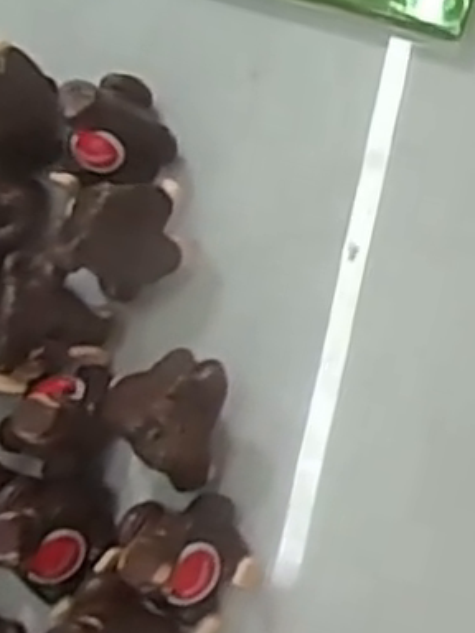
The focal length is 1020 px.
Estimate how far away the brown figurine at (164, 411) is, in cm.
18.5
